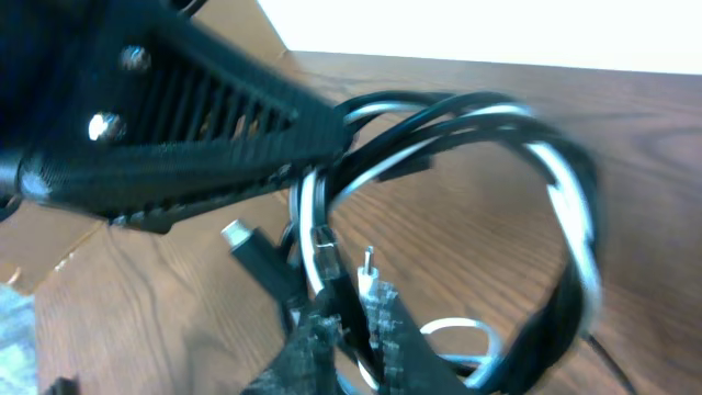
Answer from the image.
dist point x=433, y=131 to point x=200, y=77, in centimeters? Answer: 7.0
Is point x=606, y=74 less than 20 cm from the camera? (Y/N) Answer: N
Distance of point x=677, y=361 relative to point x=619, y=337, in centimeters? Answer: 3.2
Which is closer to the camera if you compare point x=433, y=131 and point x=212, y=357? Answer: point x=433, y=131
